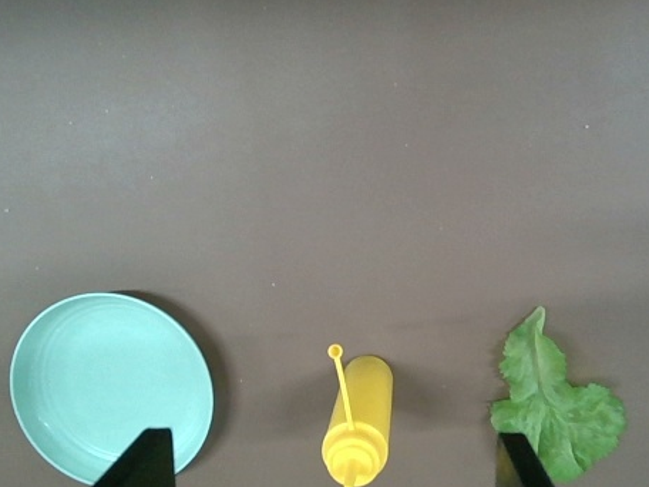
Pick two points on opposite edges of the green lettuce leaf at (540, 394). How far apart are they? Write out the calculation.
Actual size ≈ 14.0 cm
Opposite edges: (504, 350), (596, 461)
Apparent size = √((596 - 504)² + (461 - 350)²) = 144 px
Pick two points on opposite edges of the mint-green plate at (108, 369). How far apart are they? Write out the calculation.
Actual size ≈ 19.6 cm
Opposite edges: (12, 400), (207, 371)
Apparent size = √((207 - 12)² + (400 - 371)²) = 197 px
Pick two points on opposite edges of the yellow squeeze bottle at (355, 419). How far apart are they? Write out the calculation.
Actual size ≈ 4.4 cm
Opposite edges: (332, 418), (389, 422)
Apparent size = √((389 - 332)² + (422 - 418)²) = 57 px
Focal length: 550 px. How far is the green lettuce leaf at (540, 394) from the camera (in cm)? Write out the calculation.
Depth = focal length × actual size / apparent size = 550 × 14.0 / 144 = 53.5 cm
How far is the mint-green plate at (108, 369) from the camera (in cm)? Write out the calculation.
Depth = focal length × actual size / apparent size = 550 × 19.6 / 197 = 54.7 cm
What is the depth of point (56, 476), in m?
0.57
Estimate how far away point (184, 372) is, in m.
0.53
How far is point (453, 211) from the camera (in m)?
0.50
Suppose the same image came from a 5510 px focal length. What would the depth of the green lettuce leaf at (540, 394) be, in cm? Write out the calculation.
Depth = focal length × actual size / apparent size = 5510 × 14.0 / 144 = 535.7 cm
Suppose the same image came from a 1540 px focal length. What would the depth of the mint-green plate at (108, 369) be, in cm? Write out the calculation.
Depth = focal length × actual size / apparent size = 1540 × 19.6 / 197 = 153.2 cm
